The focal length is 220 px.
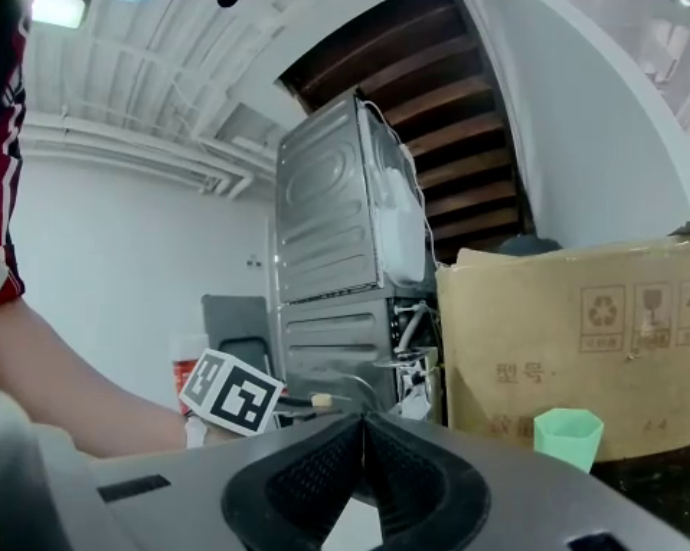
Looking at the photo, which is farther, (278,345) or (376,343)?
(278,345)

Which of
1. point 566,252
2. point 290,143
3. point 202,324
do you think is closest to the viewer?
point 566,252

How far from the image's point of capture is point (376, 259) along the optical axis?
639 mm

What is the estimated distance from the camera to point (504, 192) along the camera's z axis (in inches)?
57.57

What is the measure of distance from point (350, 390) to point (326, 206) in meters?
0.638

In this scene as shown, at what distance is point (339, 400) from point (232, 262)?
2023mm

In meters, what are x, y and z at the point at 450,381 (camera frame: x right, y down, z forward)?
(0.137, 0.139, 0.243)

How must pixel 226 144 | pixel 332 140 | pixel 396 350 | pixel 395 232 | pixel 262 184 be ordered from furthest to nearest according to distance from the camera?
1. pixel 262 184
2. pixel 226 144
3. pixel 332 140
4. pixel 395 232
5. pixel 396 350

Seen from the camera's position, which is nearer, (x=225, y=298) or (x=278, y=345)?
(x=225, y=298)

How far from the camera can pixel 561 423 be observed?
121 millimetres

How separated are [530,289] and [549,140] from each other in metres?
1.373

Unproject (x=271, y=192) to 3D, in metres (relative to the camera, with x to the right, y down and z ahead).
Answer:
(-0.936, -1.062, 2.690)

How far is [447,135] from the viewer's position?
134.9 cm

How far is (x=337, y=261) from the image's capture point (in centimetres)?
72.4

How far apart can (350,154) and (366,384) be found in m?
0.777

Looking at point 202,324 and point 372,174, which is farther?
point 202,324

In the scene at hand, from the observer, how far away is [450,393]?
24.3 centimetres

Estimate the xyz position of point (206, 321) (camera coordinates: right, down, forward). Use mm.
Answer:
(-1201, 367, 1722)

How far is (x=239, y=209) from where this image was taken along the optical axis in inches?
94.04

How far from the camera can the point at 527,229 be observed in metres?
1.560

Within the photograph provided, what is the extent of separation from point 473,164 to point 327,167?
1.298m

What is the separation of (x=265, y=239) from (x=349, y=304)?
220.3 centimetres

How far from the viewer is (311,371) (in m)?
0.746
